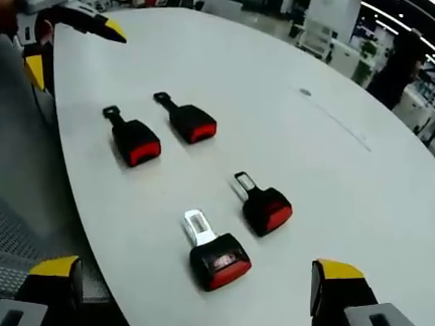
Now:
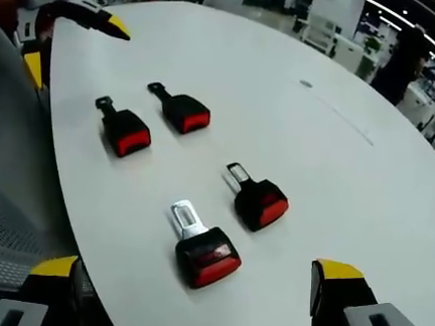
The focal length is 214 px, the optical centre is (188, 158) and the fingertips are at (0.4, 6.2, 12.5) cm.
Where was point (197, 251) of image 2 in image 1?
[211, 256]
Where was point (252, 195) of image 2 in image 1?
[259, 203]
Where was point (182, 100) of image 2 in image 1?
[189, 110]
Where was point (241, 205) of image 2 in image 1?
[248, 212]
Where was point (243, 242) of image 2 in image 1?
[252, 247]
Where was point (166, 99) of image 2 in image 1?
[173, 109]
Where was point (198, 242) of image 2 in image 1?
[211, 248]
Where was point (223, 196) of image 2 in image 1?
[231, 204]
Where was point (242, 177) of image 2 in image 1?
[249, 186]
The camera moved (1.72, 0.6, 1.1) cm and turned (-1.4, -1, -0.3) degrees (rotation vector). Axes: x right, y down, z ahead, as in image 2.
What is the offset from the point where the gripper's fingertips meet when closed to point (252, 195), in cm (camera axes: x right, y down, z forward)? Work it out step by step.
In image 1: (259, 203)
Lens distortion: too large to triangulate
Estimated depth ≈ 22.5 cm
Right of the camera ≈ 7.0 cm
Down from the camera ≈ 4.1 cm
From the fingertips = (right, down, depth) - fingertips = (7.0, 4.1, 22.5) - (0.4, 6.2, 12.5) = (6.6, -2.1, 10.0) cm
Between the fingers? no
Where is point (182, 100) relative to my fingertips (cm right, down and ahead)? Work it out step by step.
In image 1: (189, 110)
Lens distortion: small
Without the rotation = (189, 110) rotated by (1.4, 1, 0.3) degrees = (193, 104)
Shift in x = 193 - 182 = 11 px
Pixels from centre = 193 - 188 = 5 px
Depth = (focal length × move right - pixels from centre × move ahead) / shift = (214 × 1.72 - 5 × 1.1) / 11 = (368.08 - 5.5) / 11 = 362.58 / 11 = 33.0 cm
Right of the camera ≈ -0.9 cm
Down from the camera ≈ -9.2 cm
From the fingertips = (right, down, depth) - fingertips = (-0.9, -9.2, 33.0) - (0.4, 6.2, 12.5) = (-1.3, -15.4, 20.5) cm
Between the fingers? no
